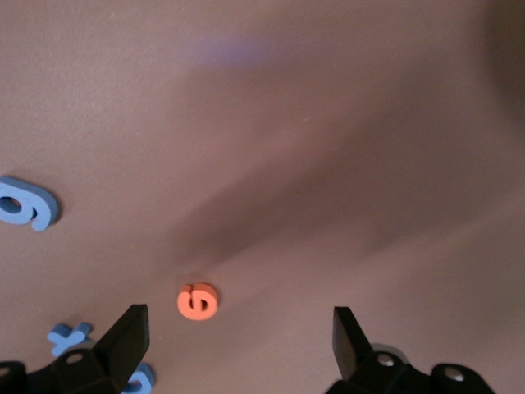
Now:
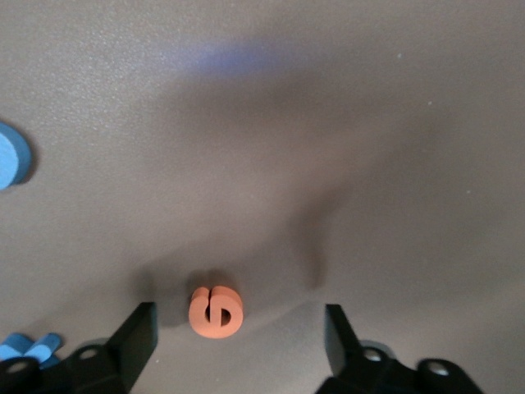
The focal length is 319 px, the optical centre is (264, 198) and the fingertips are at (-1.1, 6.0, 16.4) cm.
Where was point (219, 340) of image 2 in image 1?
[201, 321]
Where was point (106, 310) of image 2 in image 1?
[120, 305]
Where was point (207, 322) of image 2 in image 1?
[191, 309]
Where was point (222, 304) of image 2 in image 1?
[201, 297]
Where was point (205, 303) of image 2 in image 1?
[188, 296]
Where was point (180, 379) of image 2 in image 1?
[177, 349]
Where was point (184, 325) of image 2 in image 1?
[177, 311]
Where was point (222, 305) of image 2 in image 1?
[201, 297]
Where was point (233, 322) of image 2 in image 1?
[210, 309]
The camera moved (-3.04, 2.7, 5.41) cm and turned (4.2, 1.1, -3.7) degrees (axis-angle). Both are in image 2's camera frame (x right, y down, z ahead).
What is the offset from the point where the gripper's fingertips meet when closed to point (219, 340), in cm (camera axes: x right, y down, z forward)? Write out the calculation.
In image 1: (201, 321)
Lens distortion: small
With the camera's turn undone = (201, 321) rotated by (-4.2, -1.1, 3.7) degrees = (184, 345)
Shift in x = 184 - 219 = -35 px
Pixels from centre = 184 - 264 = -80 px
Depth = (focal length · move right - pixels from centre · move ahead) / shift = (319 · (-3.04) - (-80) · 5.41) / (-35) = (-969.76 - (-432.8)) / (-35) = -536.96 / (-35) = 15.3 cm
Right of the camera = (x - centre x) · depth / focal length = (219 - 264) · 15.3 / 319 = -2.2 cm
Down from the camera = (y - centre y) · depth / focal length = (340 - 198) · 15.3 / 319 = 6.8 cm
From the fingertips = (right, down, depth) - fingertips = (-2.2, 6.8, 15.3) - (-1.1, 6.0, 16.4) = (-1.1, 0.8, -1.1) cm
Between the fingers? yes
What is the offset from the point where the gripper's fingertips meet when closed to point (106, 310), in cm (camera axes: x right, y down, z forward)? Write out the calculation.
In image 1: (120, 305)
Lens distortion: small
With the camera's turn undone = (120, 305) rotated by (-4.2, -1.1, 3.7) degrees = (101, 323)
Shift in y = 323 - 310 = 13 px
Pixels from centre = 323 - 198 = 125 px
Depth = (focal length · move down - pixels from centre · move ahead) / shift = (319 · 2.7 - 125 · 5.41) / 13 = (861.3 - 676.25) / 13 = 185.05 / 13 = 14.2 cm
Right of the camera = (x - centre x) · depth / focal length = (106 - 264) · 14.2 / 319 = -7.0 cm
Down from the camera = (y - centre y) · depth / focal length = (310 - 198) · 14.2 / 319 = 5.0 cm
From the fingertips = (right, down, depth) - fingertips = (-7.0, 5.0, 14.2) - (-1.1, 6.0, 16.4) = (-5.9, -1.0, -2.2) cm
Between the fingers? no
